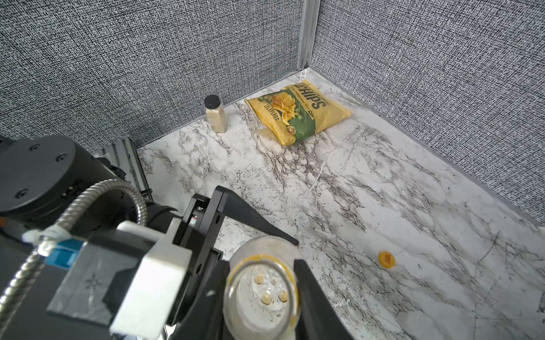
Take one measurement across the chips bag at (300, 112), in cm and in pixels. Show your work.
True size: about 16.4 cm
Endpoints: (289, 85), (310, 135)
Size in pixels = sqrt((310 - 289)^2 + (135 - 85)^2) = 54 px
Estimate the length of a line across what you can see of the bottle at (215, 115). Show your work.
True size: about 10.8 cm
Endpoints: (210, 95), (220, 132)
Size in pixels = sqrt((220 - 210)^2 + (132 - 95)^2) = 38 px
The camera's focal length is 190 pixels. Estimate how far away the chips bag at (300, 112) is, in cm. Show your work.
Distance from the camera = focal length * true size / size in pixels = 190 * 16.4 / 54 = 57.7 cm
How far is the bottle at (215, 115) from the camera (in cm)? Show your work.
Distance from the camera = focal length * true size / size in pixels = 190 * 10.8 / 38 = 54.0 cm
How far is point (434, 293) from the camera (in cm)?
36.5
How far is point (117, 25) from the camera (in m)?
0.445
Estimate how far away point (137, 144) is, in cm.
65.3
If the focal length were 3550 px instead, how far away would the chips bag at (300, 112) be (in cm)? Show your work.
Distance from the camera = focal length * true size / size in pixels = 3550 * 16.4 / 54 = 1078.1 cm
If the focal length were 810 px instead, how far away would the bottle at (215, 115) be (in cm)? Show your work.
Distance from the camera = focal length * true size / size in pixels = 810 * 10.8 / 38 = 230.2 cm
